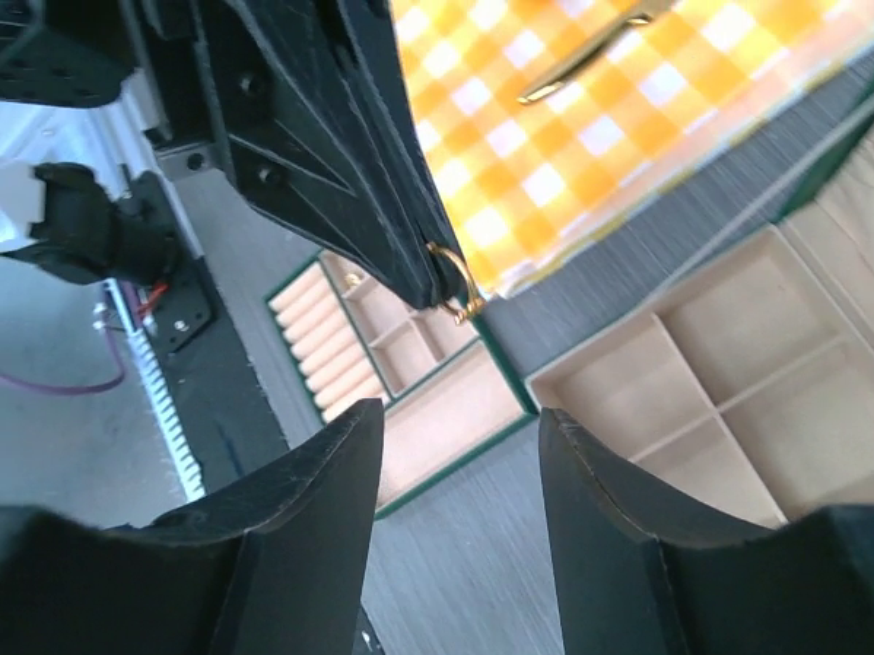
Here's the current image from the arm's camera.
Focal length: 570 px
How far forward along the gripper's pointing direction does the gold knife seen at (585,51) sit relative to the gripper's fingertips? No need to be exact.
35 cm
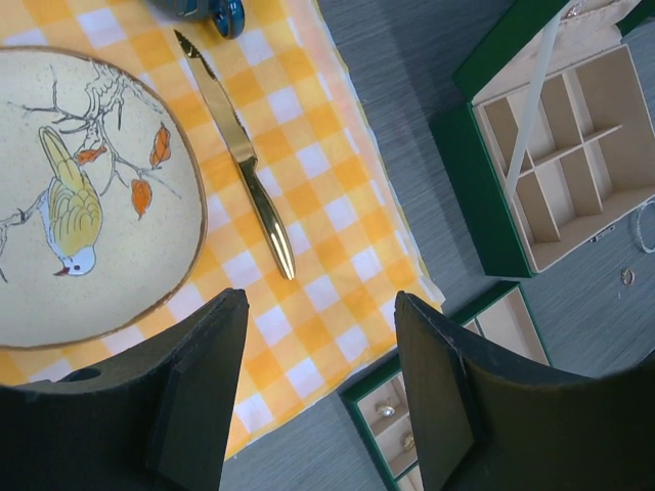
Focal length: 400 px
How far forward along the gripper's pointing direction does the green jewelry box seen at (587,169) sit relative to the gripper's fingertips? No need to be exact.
26 cm
